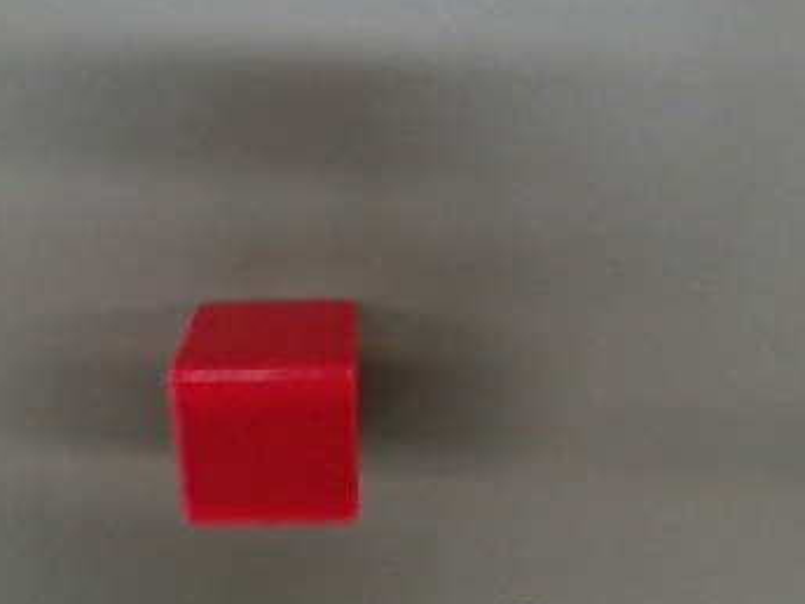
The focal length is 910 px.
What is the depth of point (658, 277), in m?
0.272
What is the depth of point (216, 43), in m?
0.252
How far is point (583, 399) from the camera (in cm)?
28.7
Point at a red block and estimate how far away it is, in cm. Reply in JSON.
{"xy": [265, 371], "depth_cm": 23.5}
